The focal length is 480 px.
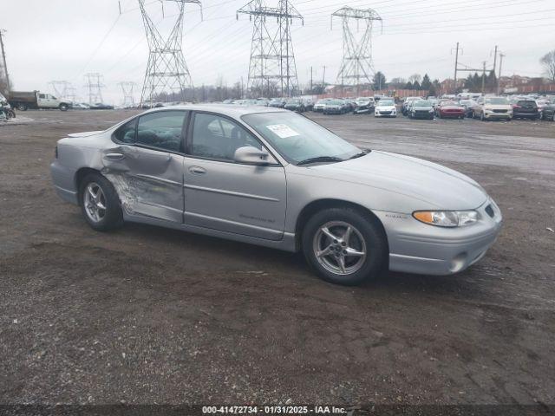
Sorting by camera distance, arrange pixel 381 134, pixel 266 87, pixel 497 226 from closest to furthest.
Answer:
pixel 497 226
pixel 381 134
pixel 266 87

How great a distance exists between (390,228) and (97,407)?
2435mm

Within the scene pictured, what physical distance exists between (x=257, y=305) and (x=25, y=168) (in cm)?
840

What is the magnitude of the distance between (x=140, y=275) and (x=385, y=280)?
7.23 feet

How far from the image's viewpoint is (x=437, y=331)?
3.36 m

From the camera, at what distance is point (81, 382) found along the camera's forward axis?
2781mm

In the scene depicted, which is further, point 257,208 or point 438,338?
point 257,208

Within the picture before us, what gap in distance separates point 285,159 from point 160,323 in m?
1.82

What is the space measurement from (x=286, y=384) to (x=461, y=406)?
956 millimetres

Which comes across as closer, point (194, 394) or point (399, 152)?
point (194, 394)

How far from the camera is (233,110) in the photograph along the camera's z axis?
194 inches

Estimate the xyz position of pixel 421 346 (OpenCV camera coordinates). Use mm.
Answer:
(946, 911, 3164)

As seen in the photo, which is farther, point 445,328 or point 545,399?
point 445,328

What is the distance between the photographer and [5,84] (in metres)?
72.3

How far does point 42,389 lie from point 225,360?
1.05 metres

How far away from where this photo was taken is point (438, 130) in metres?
23.1

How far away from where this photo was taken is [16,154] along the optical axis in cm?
1255

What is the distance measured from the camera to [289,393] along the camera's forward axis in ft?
8.77

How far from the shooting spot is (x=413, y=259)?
380cm

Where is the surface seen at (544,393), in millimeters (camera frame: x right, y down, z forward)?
(1498, 1040, 2697)

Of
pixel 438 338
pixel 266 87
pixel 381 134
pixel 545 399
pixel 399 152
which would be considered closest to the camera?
pixel 545 399

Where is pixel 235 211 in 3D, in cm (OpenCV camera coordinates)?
(-40, 3, 454)

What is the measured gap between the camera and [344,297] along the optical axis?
3.88 metres
